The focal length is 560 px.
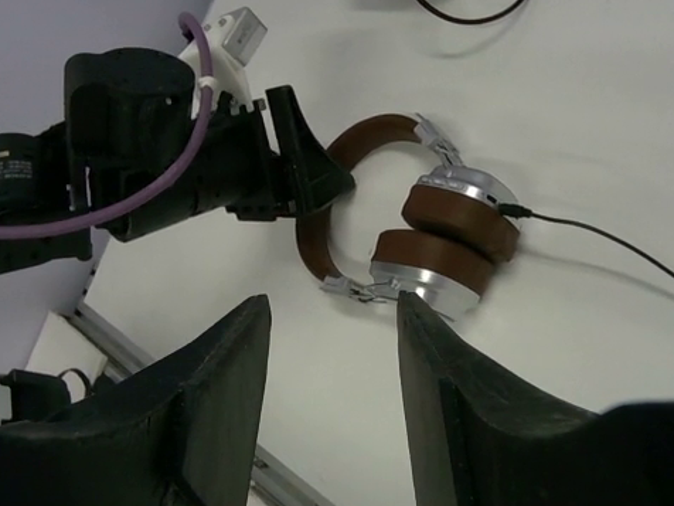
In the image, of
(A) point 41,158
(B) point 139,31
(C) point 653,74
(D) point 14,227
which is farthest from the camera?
(B) point 139,31

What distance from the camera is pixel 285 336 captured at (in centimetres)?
50.7

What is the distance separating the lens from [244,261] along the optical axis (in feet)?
1.877

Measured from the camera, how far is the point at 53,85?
72.4 cm

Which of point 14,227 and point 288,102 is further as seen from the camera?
point 288,102

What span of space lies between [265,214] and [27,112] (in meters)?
0.456

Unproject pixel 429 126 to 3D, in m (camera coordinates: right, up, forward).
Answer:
(0.070, 0.096, 0.419)

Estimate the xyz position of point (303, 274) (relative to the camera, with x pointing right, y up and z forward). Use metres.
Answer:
(-0.030, -0.019, 0.514)

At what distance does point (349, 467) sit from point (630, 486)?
42.4 cm

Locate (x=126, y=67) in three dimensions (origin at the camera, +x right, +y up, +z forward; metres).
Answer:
(-0.119, 0.105, 0.316)

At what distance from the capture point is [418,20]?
1.676 feet

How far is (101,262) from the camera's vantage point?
759 millimetres

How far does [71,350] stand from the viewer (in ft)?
2.404

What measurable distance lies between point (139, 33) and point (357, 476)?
66.6 cm

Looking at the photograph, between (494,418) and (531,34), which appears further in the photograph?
(531,34)

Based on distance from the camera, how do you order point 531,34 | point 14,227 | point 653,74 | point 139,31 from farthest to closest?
point 139,31, point 531,34, point 653,74, point 14,227

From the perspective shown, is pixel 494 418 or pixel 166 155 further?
pixel 166 155

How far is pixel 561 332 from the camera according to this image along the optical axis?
0.356 meters

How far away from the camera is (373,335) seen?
448 millimetres

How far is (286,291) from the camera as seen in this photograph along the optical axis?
20.54 inches

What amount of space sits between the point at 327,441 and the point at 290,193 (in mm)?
197

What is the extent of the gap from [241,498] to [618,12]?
0.419 m

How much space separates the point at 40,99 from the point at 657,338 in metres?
0.737
